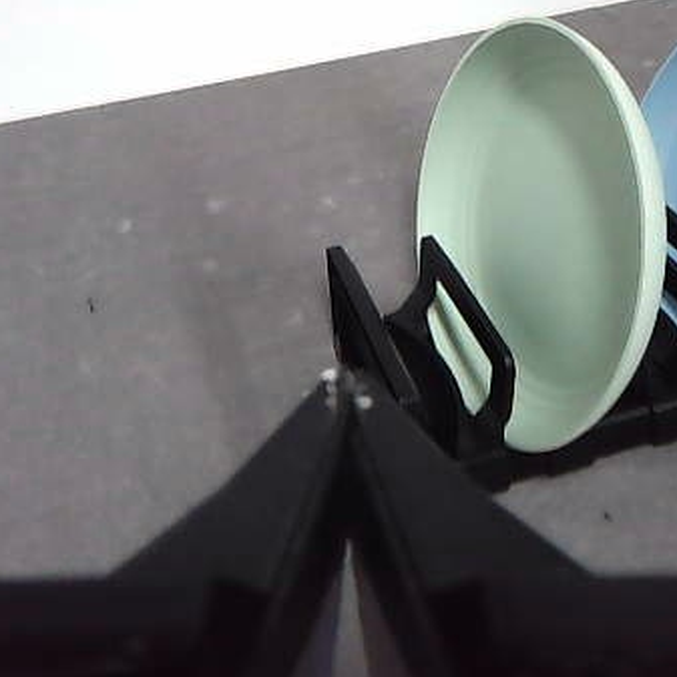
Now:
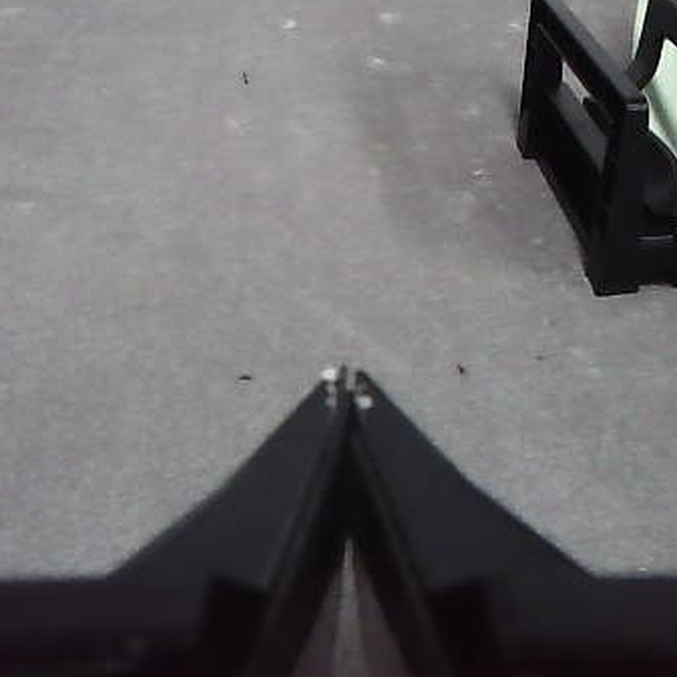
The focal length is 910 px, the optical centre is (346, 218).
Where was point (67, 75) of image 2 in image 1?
out of view
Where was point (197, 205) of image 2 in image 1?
[64, 477]
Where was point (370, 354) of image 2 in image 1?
hidden
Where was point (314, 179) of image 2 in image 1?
[164, 426]
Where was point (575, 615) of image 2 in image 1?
on the gripper
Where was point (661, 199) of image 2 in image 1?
[446, 425]
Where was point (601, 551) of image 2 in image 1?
out of view
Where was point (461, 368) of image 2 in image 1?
hidden
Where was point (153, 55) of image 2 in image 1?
[1, 286]
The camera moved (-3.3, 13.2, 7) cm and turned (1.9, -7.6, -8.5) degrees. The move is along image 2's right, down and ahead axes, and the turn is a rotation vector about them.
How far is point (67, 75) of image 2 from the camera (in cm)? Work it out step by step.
In image 1: out of view, so can't triangulate
Estimated depth ≈ 51.4 cm
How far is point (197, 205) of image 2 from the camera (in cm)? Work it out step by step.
In image 1: (64, 477)
Lens distortion: small
Without the rotation = (64, 477) rotated by (-1.9, 7.6, 8.5) degrees = (153, 466)
Disparity in y = 466 - 205 = 261 px
Pixels from centre = 466 - 218 = 248 px
Depth = (focal length · move down - pixels from centre · move ahead) / disparity = (910 · 13.2 - 248 · 7) / 261 = (12012 - 1736) / 261 = 10276 / 261 = 39.4 cm
